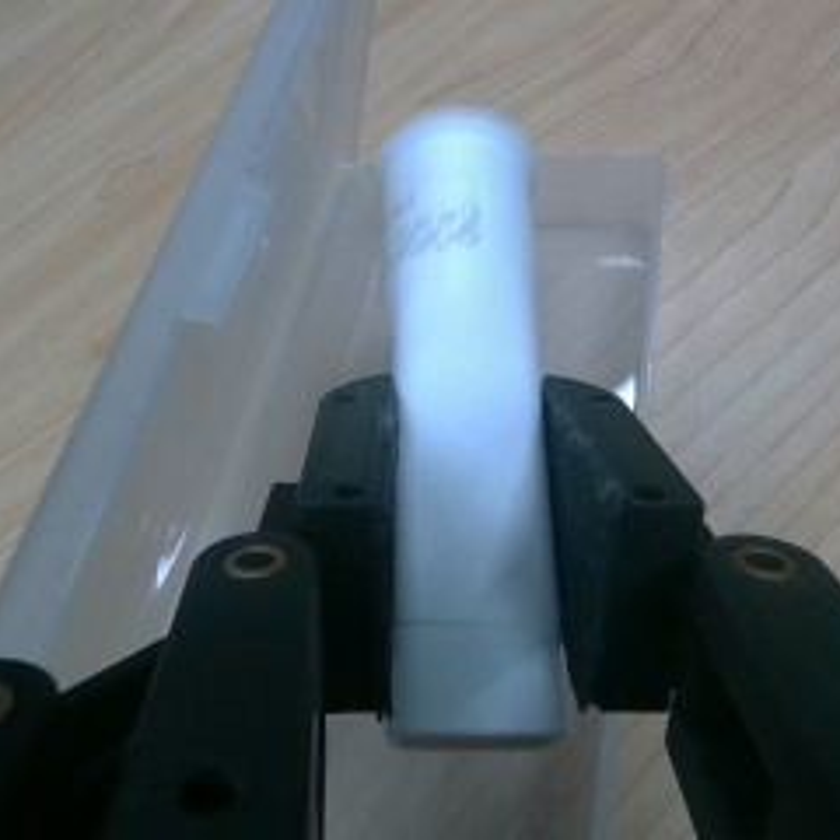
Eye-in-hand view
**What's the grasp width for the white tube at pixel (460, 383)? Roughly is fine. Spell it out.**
Two centimetres.

